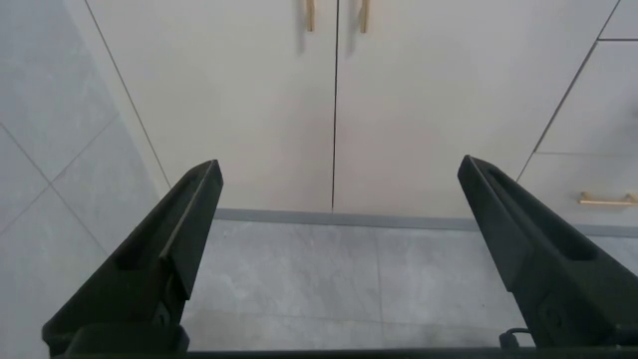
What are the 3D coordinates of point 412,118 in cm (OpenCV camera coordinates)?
(18.6, -12.4, 61.9)

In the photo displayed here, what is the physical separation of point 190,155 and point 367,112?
393 mm

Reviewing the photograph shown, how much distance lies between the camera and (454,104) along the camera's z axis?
0.591m

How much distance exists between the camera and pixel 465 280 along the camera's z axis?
83.0 cm

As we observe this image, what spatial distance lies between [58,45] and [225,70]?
24.3 cm

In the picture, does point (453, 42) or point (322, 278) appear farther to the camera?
point (322, 278)

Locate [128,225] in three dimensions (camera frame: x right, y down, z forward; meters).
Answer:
(-0.391, 0.090, 0.674)

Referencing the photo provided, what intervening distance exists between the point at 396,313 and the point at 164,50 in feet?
2.443

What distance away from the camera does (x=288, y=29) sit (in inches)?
20.06

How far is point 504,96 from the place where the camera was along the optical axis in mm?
575

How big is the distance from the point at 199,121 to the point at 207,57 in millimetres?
141

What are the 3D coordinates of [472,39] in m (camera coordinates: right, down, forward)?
(0.249, -0.227, 0.506)

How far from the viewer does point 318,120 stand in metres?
0.632

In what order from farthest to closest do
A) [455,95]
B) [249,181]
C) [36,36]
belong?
[249,181], [455,95], [36,36]

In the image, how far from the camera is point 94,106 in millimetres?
560

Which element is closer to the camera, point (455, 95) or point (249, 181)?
point (455, 95)

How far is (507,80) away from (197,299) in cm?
83.4

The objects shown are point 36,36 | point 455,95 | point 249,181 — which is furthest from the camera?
point 249,181

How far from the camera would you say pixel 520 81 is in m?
0.552

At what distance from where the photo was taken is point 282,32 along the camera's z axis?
512 millimetres

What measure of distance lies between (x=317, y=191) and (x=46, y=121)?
1.701 feet

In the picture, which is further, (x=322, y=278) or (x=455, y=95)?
(x=322, y=278)

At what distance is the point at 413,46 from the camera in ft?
1.702
